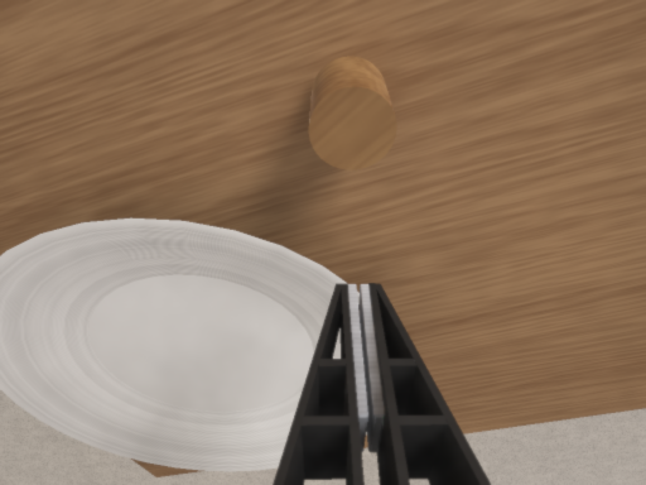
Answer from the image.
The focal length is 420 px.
Work out how far the cylinder at (x=351, y=114) is from the camera's viewpoint.
=> ~11.9 cm.
Straight-line distance, the spot at (x=276, y=248) to the spot at (x=591, y=283)?
=> ~15.2 cm.
When you look at this photo, can you tell me which of the two, the spot at (x=563, y=81) or the plate at (x=162, y=339), is positioned farther away from the camera that took it?
=> The plate at (x=162, y=339).
Is the spot at (x=276, y=248) nearer the camera than the spot at (x=148, y=39) is? Return a boolean.
=> False
Need to know the nearer one: the spot at (x=125, y=273) or the spot at (x=111, y=353).
=> The spot at (x=125, y=273).
Work out how far the spot at (x=591, y=283) is from the camera's viewpoint.
=> ~20.0 cm.
In the actual world, the plate at (x=162, y=339) is how far from the cylinder at (x=351, y=114)?
=> ~16.6 cm.
Estimate the distance from the camera to the spot at (x=131, y=349).
=> ~23.0 cm.
